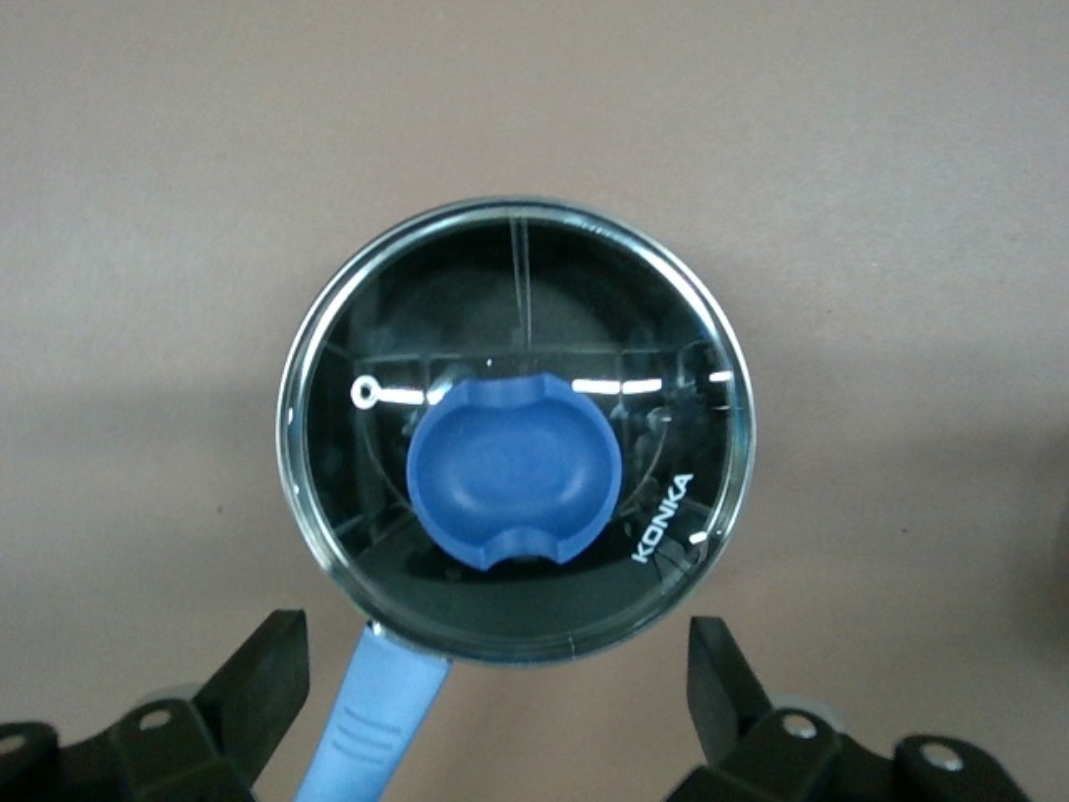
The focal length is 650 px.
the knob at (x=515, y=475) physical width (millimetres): 62
